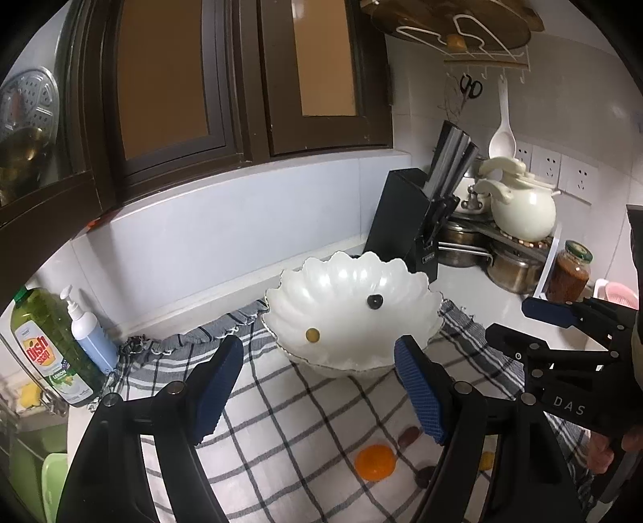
Report the depth value at the surface at 396,206. Report lengths in centimetres. Just the number. 43.3
Give the depth of the surface at 358,367 relative to the camera. Report lengths in centimetres. Just the number. 33.0
Which is closer to the camera if you compare the surface at 366,71 and the surface at 285,418? surface at 285,418
Compute the depth of the surface at 492,203 in camera coordinates. Report lengths in centimetres. Just the number. 41.2
distance from camera to the surface at 248,320? Report lengths in centimetres. Just the number. 44.4
The surface at 285,149 — depth? Report lengths in centimetres. Just the number. 46.5
